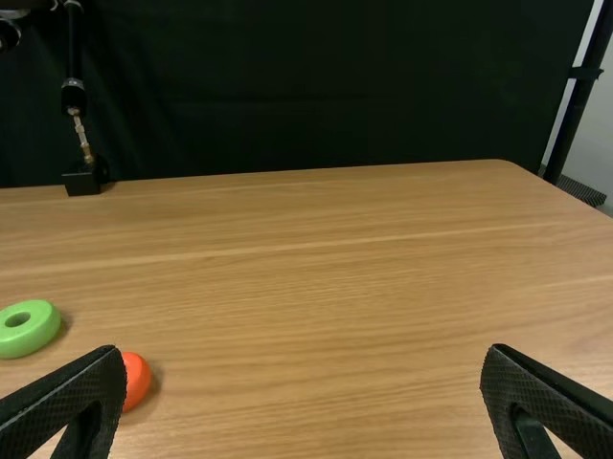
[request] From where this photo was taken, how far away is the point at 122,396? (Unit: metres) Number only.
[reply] 0.095
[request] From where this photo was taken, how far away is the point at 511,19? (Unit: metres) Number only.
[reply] 0.646
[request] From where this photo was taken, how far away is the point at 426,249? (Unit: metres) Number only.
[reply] 0.417
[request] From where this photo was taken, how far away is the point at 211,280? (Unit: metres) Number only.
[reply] 0.373
